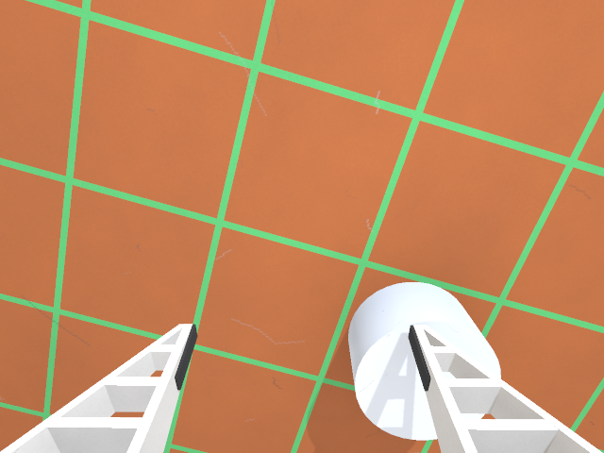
The z-distance from the camera to the cylinder seen at x=394, y=360 is 13.7 centimetres.
The spot at pixel x=528, y=166 sits 14.4 centimetres from the camera.
Along the camera's viewing axis, the spot at pixel x=305, y=359 is 17.3 centimetres out.
The image puts the spot at pixel x=518, y=41 at a depth of 13.1 centimetres.
distance from the cylinder seen at x=394, y=360 to the spot at pixel x=168, y=118 is roughly 11.8 centimetres
